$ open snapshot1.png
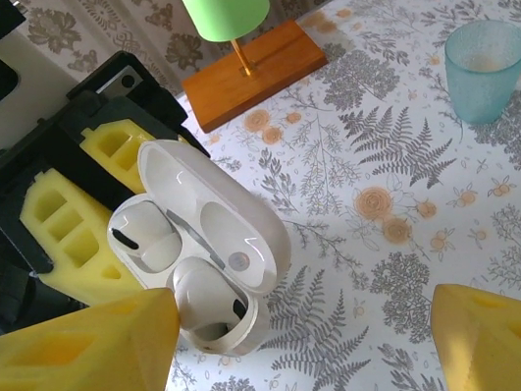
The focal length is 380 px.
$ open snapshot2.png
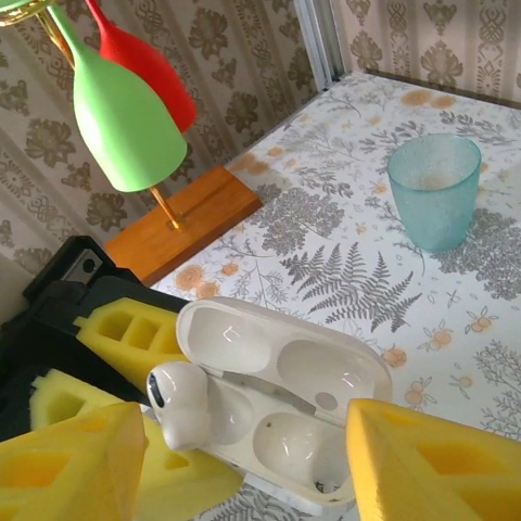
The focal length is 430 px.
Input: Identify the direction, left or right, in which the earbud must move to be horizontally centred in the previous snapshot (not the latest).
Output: Right.
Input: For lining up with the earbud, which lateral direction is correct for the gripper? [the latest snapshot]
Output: Left.
